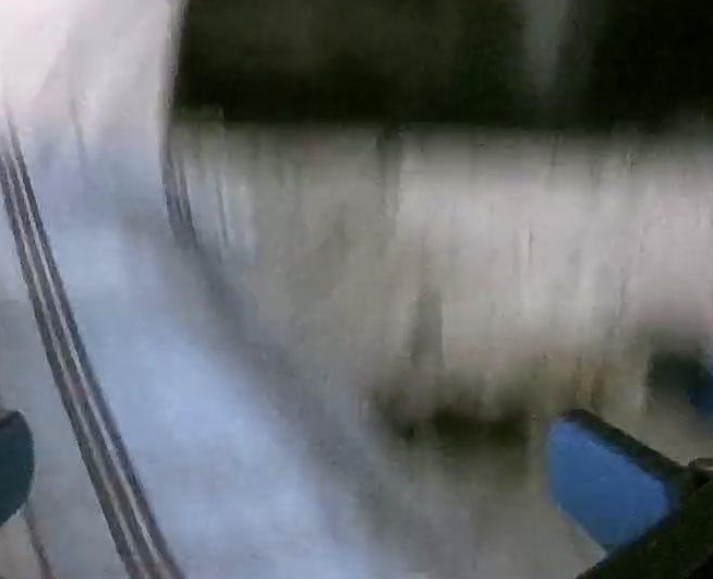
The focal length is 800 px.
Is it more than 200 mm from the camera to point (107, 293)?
yes
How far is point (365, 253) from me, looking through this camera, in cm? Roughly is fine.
79 cm
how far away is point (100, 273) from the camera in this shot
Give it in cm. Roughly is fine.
37 cm
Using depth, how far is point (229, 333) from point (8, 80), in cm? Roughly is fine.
33 cm
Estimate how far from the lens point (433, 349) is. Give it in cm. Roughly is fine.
91 cm
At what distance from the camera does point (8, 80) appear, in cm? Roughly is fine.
55 cm
